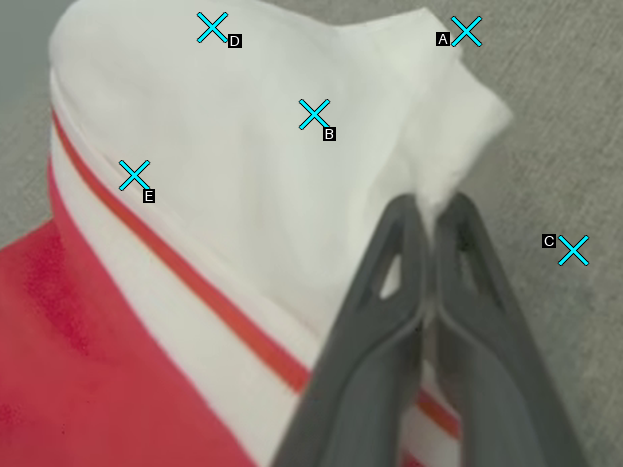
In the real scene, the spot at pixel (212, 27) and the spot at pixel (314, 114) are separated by four centimetres, point to point.
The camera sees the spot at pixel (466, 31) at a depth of nineteen centimetres.
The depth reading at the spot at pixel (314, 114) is thirteen centimetres.
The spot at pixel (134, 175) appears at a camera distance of fifteen centimetres.
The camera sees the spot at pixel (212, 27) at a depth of fifteen centimetres.
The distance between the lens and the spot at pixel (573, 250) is fourteen centimetres.
